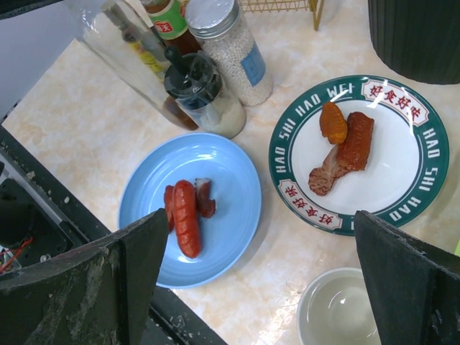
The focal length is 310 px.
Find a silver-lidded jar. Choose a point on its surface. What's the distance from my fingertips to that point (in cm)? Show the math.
Where the fingertips would meet: pixel (259, 217), depth ≈ 14.9 cm
Silver-lidded jar: pixel (215, 21), depth ≈ 30.9 cm
Ahead = object depth − fingertip depth = 30.9 − 14.9 = 16.0 cm
Right of the fingertips ≈ -4.8 cm
Down from the fingertips ≈ -17.4 cm
Total distance = √(ahead² + right² + down²) = √(16.0² + (-4.8)² + (-17.4)²) = 24.1 cm
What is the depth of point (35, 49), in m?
0.637
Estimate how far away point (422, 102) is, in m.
0.355
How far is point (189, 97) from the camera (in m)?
0.340
